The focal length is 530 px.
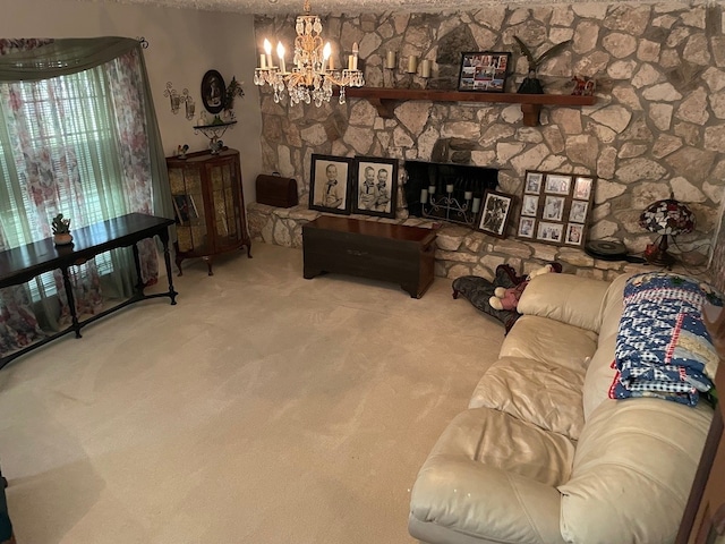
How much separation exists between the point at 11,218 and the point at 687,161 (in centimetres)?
468

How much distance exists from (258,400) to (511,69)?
3.16 m

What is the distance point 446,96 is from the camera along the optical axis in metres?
4.33

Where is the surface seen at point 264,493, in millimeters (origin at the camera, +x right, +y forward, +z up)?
(-442, 2414, -1000)

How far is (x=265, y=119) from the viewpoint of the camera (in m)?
5.45

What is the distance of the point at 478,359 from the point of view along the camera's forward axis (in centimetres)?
347

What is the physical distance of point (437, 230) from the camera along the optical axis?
182 inches

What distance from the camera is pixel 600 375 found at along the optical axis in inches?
87.4

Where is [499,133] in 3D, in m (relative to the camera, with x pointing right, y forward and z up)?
(1.13, 4.43, 1.15)

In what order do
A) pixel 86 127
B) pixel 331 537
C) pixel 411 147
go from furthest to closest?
pixel 411 147, pixel 86 127, pixel 331 537

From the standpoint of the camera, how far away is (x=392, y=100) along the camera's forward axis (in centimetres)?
474

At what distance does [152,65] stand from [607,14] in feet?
11.3

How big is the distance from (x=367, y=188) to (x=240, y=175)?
46.8 inches

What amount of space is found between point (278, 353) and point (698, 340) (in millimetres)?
2420

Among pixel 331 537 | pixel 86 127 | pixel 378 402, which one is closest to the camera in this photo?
pixel 331 537

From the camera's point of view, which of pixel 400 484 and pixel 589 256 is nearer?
pixel 400 484

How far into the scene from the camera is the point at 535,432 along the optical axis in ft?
7.33

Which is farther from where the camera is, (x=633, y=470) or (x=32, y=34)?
(x=32, y=34)

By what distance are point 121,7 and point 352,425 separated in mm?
3372

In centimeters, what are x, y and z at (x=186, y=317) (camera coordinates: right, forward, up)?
(-133, 404, -35)

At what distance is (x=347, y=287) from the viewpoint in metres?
4.55

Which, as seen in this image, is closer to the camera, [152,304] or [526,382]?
[526,382]

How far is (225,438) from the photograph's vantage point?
277 cm
